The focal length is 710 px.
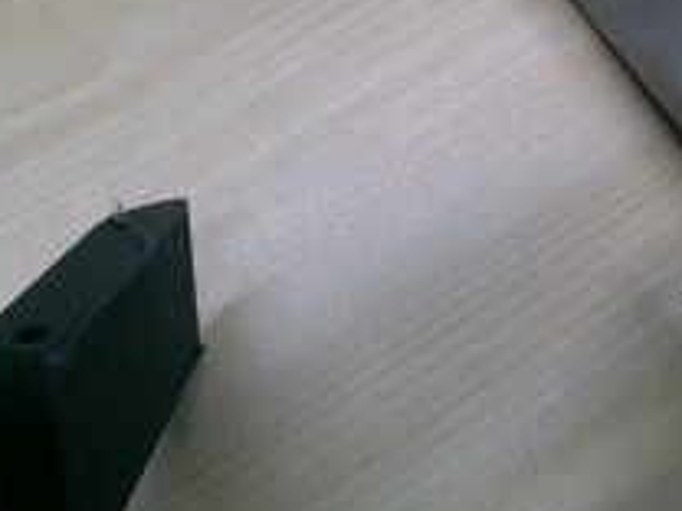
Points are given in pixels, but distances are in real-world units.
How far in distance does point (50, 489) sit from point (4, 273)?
5.8 centimetres

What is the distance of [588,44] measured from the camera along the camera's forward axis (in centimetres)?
13.0

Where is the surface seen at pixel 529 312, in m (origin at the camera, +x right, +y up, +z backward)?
(0.029, -0.009, -0.108)

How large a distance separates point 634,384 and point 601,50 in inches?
2.49

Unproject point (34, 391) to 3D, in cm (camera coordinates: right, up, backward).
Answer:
(-2.7, -1.2, -6.5)

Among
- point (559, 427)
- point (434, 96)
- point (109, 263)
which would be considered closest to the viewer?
point (109, 263)

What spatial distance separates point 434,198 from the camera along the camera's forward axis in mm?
118

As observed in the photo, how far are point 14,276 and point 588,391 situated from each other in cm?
9.0

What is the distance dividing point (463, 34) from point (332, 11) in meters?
0.03

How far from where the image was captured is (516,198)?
0.12m

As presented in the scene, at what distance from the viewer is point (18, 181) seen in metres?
0.12

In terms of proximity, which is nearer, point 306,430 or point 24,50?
point 306,430

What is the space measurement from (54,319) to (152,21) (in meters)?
0.09

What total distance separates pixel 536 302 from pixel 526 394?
14 millimetres

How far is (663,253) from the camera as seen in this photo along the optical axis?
0.11 metres

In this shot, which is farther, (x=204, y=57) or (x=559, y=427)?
(x=204, y=57)

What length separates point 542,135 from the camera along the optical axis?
0.399 ft

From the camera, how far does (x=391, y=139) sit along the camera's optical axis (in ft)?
0.40

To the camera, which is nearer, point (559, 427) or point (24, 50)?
point (559, 427)

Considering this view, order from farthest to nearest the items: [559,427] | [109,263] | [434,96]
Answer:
1. [434,96]
2. [559,427]
3. [109,263]

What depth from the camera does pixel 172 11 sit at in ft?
0.45

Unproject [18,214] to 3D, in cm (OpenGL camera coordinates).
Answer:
(-5.3, 0.7, -12.1)

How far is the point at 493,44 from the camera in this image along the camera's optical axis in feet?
0.43
